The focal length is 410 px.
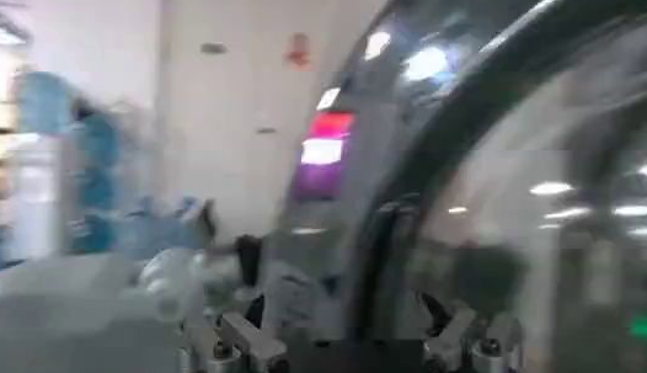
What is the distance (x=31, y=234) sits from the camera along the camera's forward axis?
274.4 cm

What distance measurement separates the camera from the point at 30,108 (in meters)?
2.915

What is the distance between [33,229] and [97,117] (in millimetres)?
895

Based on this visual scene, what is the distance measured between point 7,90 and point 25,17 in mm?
543

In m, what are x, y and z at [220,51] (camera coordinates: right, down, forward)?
(-0.808, -1.060, 3.262)

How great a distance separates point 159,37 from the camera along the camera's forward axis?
317.5cm

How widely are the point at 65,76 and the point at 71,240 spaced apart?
1.207m

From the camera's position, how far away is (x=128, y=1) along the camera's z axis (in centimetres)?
313.1

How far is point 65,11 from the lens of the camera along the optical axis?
304.7 centimetres

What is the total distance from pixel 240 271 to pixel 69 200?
2.891 meters

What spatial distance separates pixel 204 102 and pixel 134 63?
583mm

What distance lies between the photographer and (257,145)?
3317mm

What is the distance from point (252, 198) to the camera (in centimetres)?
330.8

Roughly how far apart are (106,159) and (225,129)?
0.903 m

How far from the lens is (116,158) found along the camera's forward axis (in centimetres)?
308.2

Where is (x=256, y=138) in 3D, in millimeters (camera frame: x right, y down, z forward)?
(-540, -382, 3316)

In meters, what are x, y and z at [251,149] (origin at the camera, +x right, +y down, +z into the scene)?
(-0.579, -0.293, 3.308)

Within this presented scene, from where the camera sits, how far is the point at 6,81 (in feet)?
10.038
